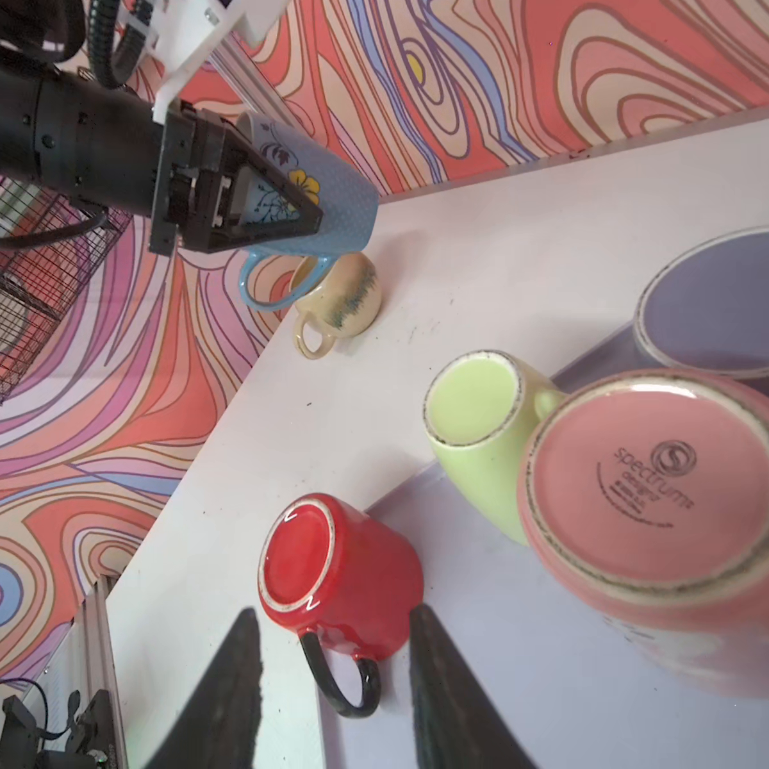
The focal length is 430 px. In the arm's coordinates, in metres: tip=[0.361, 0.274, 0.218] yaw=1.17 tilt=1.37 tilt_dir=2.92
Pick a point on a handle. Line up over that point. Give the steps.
Handle: at (370, 677)
Going straight down, the gripper lands at: (604, 759)
Offset right in the picture ≈ -0.120 m
Offset up in the picture ≈ 0.051 m
Picture right, in the arm's axes = (cos(yaw), sin(yaw)) = (cos(1.17), sin(1.17)) = (0.390, 0.921)
Picture up, in the arm's axes = (-sin(yaw), cos(yaw)) = (-0.921, 0.390)
Move = offset right × picture right + offset up × picture up = -0.120 × (0.390, 0.921) + 0.051 × (-0.921, 0.390) = (-0.094, -0.091) m
Target = tip + move = (0.361, 0.274) + (-0.094, -0.091) = (0.267, 0.183) m
Distance to move = √((-0.094)² + (-0.091)²) = 0.131 m
Lined up to begin with (within 0.02 m)? 0.131 ≥ 0.02, so no
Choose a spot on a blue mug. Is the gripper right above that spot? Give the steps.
Blue mug: at (332, 182)
Going straight down, the gripper lands at: (604, 759)
Offset right in the picture ≈ 0.006 m, after correcting for the viewing angle (in raw pixels, the point is left of the landing spot)
Offset up in the picture ≈ 0.266 m
Picture right, in the arm's axes = (cos(yaw), sin(yaw)) = (cos(1.17), sin(1.17)) = (0.390, 0.921)
Picture up, in the arm's axes = (-sin(yaw), cos(yaw)) = (-0.921, 0.390)
Move = offset right × picture right + offset up × picture up = 0.006 × (0.390, 0.921) + 0.266 × (-0.921, 0.390) = (-0.243, 0.109) m
Target = tip + move = (0.361, 0.274) + (-0.243, 0.109) = (0.118, 0.383) m
Distance to move = √((-0.243)² + 0.109²) = 0.266 m
Lined up (within 0.02 m)? 0.266 ≥ 0.02, so no
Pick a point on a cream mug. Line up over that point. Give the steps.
Cream mug: at (340, 305)
Going straight down, the gripper lands at: (604, 759)
Offset right in the picture ≈ -0.088 m
Offset up in the picture ≈ 0.368 m
Picture right, in the arm's axes = (cos(yaw), sin(yaw)) = (cos(1.17), sin(1.17)) = (0.390, 0.921)
Picture up, in the arm's axes = (-sin(yaw), cos(yaw)) = (-0.921, 0.390)
Move = offset right × picture right + offset up × picture up = -0.088 × (0.390, 0.921) + 0.368 × (-0.921, 0.390) = (-0.373, 0.062) m
Target = tip + move = (0.361, 0.274) + (-0.373, 0.062) = (-0.012, 0.336) m
Distance to move = √((-0.373)² + 0.062²) = 0.378 m
Lined up to begin with (within 0.02 m)? 0.378 ≥ 0.02, so no
